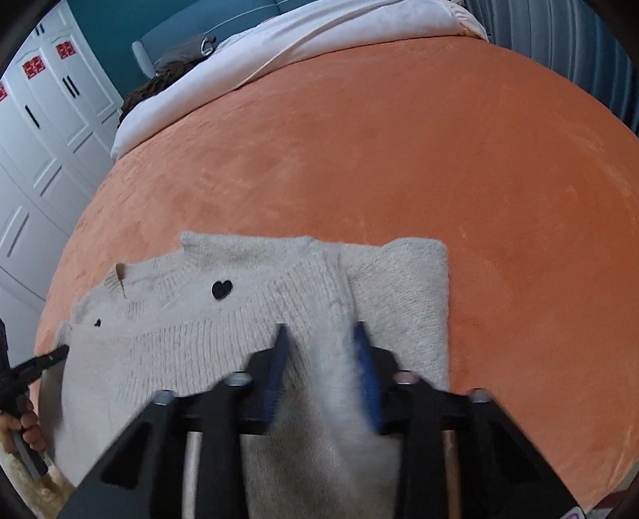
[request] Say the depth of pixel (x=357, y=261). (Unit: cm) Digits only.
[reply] 16.2
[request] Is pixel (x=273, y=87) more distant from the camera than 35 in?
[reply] no
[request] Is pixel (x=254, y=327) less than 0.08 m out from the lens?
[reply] no
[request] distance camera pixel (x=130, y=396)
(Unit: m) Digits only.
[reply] 0.144
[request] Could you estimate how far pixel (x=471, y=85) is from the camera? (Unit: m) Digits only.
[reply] 0.340
